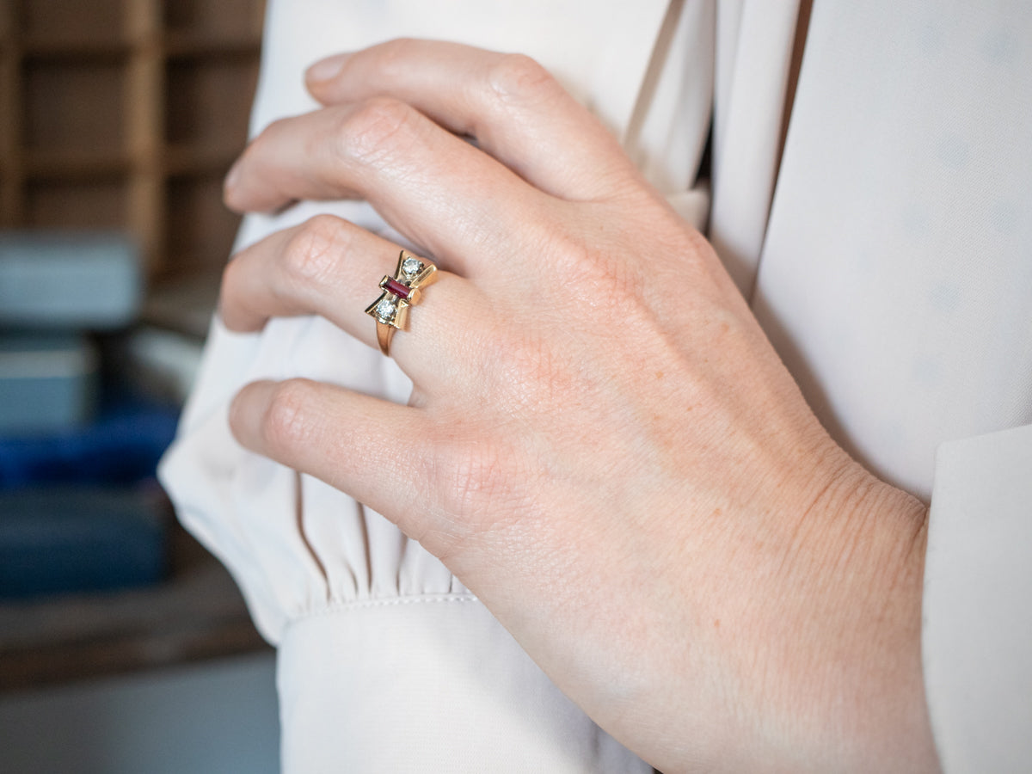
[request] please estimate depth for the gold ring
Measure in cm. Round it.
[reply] 25 cm
